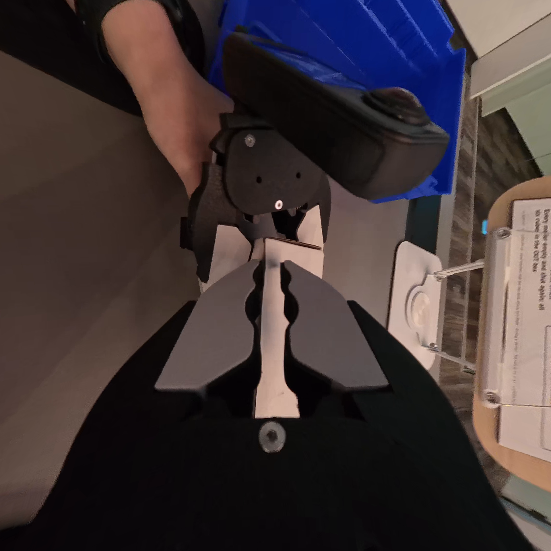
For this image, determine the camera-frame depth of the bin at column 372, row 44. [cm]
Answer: Estimated at 31.6 cm.
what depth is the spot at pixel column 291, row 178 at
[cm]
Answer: The camera is 14.8 cm from the spot at pixel column 291, row 178.
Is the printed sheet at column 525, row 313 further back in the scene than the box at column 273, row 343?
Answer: Yes
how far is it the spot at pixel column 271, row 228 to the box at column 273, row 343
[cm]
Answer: Roughly 15.7 cm.
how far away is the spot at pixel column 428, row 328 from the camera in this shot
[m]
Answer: I'd say 0.448 m.
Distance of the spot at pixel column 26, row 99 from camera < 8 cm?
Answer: No
